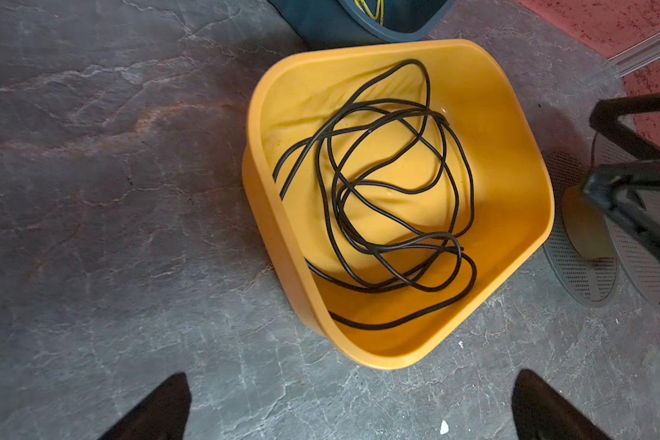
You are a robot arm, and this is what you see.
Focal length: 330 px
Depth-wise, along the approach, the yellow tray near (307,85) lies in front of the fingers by 14.8 cm.
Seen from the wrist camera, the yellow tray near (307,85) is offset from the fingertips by 2.4 cm left.
